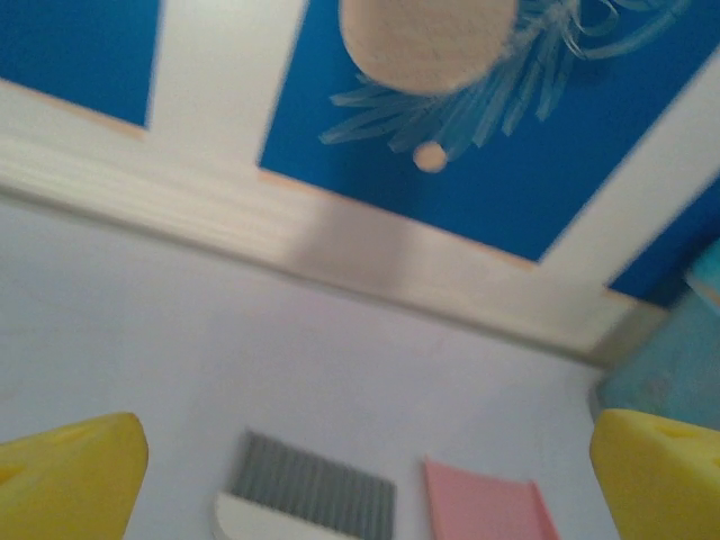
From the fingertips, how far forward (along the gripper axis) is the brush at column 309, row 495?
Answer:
The brush at column 309, row 495 is 19.7 cm ahead.
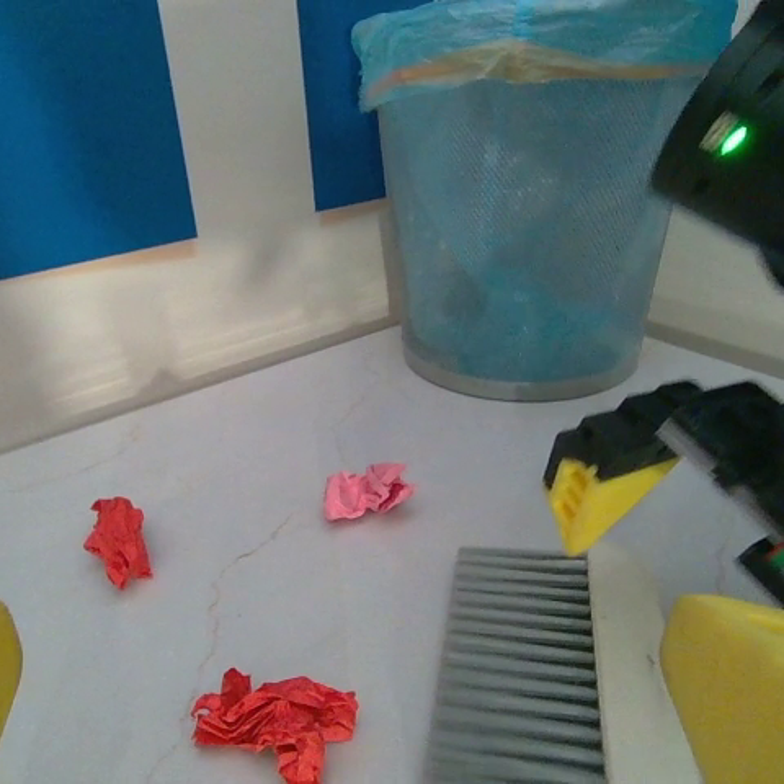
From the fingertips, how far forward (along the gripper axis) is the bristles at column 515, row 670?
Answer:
The bristles at column 515, row 670 is 14.3 cm ahead.
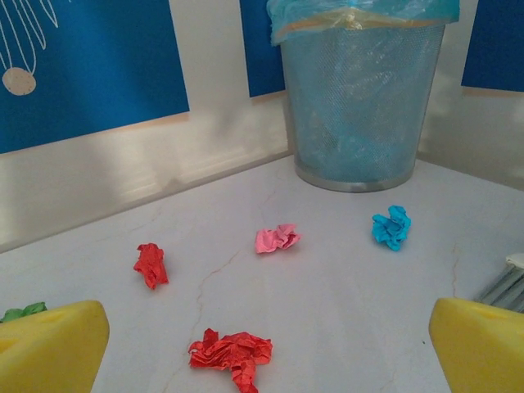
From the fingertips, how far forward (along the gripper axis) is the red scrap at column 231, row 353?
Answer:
The red scrap at column 231, row 353 is 11.2 cm ahead.
